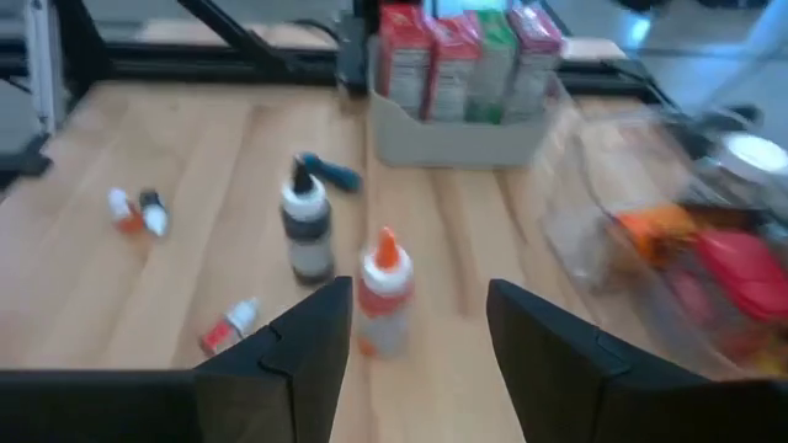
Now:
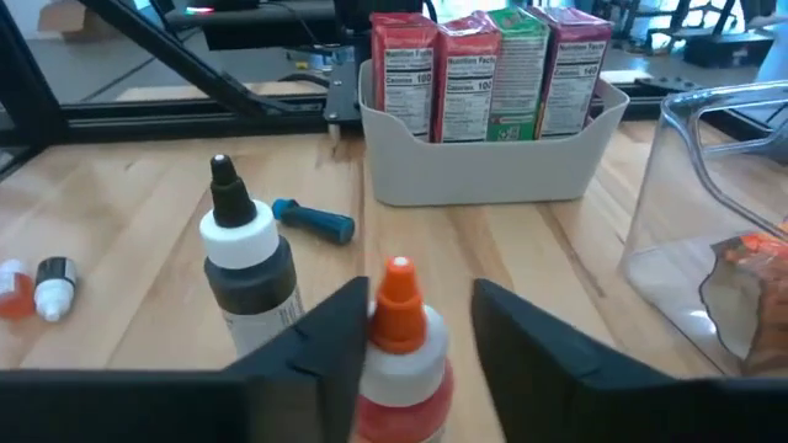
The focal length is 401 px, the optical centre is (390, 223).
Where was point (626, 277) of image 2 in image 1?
[542, 231]
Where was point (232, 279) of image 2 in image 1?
[299, 225]
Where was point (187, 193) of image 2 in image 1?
[229, 138]
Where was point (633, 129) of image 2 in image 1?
[582, 103]
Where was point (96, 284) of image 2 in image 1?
[177, 208]
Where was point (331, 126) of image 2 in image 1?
[340, 84]
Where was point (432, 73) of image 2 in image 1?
[427, 70]
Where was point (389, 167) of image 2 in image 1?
[389, 137]
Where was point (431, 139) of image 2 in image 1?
[422, 117]
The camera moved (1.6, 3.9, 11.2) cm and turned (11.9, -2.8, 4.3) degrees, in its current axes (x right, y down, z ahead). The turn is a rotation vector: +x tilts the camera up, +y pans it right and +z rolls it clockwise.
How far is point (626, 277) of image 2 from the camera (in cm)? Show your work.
In image 1: (542, 231)
Lens distortion: small
With the camera's turn undone = (542, 231) rotated by (-11.9, 2.8, -4.3) degrees = (572, 304)
Disparity in x = 572 - 626 = -54 px
Pixels from centre = 572 - 390 = 182 px
Depth = (focal length * move right - pixels from centre * move ahead) / disparity = (401 * 1.6 - 182 * 11.2) / (-54) = (641.6 - 2038.4) / (-54) = -1396.8 / (-54) = 25.9 cm
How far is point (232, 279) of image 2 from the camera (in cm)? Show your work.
In image 1: (299, 225)
Lens distortion: small
With the camera's turn undone = (299, 225) rotated by (-11.9, 2.8, -4.3) degrees = (321, 315)
Disparity in x = 321 - 232 = 89 px
Pixels from centre = 321 - 390 = -69 px
Depth = (focal length * move right - pixels from centre * move ahead) / disparity = (401 * 1.6 - (-69) * 11.2) / 89 = (641.6 - (-772.8)) / 89 = 1414.4 / 89 = 15.9 cm
